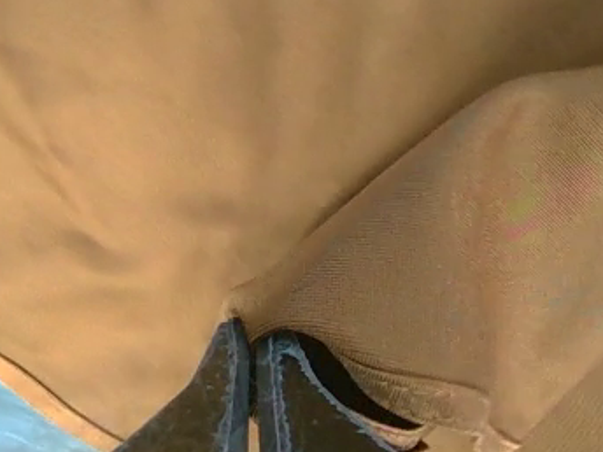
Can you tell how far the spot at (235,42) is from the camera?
20.6 cm.
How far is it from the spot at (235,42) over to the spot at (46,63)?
5.3 cm.
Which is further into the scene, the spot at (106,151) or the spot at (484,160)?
The spot at (106,151).
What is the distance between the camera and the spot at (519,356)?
19.8 cm.
